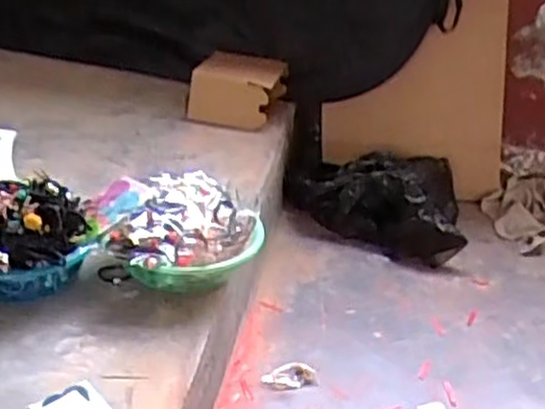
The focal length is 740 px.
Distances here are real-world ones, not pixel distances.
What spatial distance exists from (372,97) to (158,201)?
0.90 meters

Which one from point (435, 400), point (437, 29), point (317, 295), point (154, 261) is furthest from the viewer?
point (437, 29)

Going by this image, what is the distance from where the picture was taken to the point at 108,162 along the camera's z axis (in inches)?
59.35

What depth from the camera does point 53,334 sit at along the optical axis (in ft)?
3.18

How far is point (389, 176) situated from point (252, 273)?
13.92 inches

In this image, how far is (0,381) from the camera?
89.0cm

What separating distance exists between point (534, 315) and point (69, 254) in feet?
3.02

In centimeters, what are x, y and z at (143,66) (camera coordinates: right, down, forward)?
(-35.9, -38.3, 205.3)

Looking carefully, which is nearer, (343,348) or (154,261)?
(154,261)

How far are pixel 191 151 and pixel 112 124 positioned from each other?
0.771ft

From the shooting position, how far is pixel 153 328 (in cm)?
101.3

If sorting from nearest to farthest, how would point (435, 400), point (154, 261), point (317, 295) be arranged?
1. point (154, 261)
2. point (435, 400)
3. point (317, 295)

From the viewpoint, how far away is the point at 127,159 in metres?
1.52

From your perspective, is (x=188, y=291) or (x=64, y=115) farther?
(x=64, y=115)

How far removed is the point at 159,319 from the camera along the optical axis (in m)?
1.04

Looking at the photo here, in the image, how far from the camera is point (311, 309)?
4.651 feet

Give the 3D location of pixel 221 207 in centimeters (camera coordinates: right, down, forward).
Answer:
(-7.5, 0.5, 108.2)

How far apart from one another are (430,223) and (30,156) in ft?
2.78

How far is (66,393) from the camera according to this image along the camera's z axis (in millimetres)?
868

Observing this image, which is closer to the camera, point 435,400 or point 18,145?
point 435,400

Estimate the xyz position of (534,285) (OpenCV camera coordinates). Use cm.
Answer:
(53.9, 16.7, 154.6)

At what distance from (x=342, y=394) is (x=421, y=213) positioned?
0.52 metres

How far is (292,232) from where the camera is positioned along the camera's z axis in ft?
5.38
